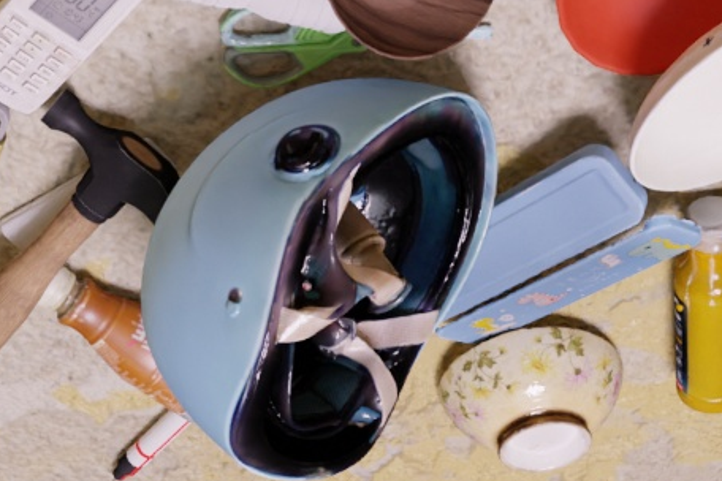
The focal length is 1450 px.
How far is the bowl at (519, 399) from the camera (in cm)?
111.2
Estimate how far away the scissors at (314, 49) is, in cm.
91.3
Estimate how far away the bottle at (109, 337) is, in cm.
105.6
